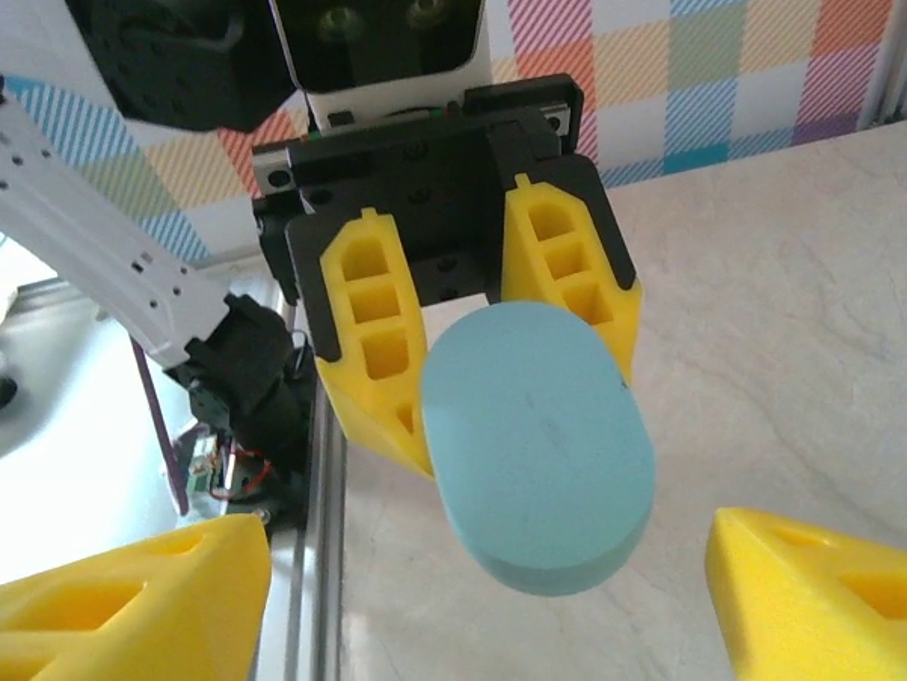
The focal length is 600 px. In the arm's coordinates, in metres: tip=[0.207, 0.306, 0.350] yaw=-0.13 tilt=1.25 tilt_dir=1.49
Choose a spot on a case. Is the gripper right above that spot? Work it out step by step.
Case: pixel (536, 447)
Spot straight below the gripper: (490, 561)
Offset right in the image ~ 0.009 m
Offset up in the image ~ 0.019 m
Image right, in the arm's axes = (cos(yaw), sin(yaw)) = (cos(-0.13), sin(-0.13)) = (0.992, -0.130)
Image up, in the arm's axes = (-sin(yaw), cos(yaw)) = (0.130, 0.992)
Move = offset right * image right + offset up * image up = 0.009 * (0.992, -0.130) + 0.019 * (0.130, 0.992) = (0.011, 0.018) m
Target = tip + move = (0.207, 0.306) + (0.011, 0.018) = (0.218, 0.324) m
Distance to move = sqrt(0.011**2 + 0.018**2) = 0.021 m
Lined up (within 0.02 m)? 0.021 >= 0.02, so no
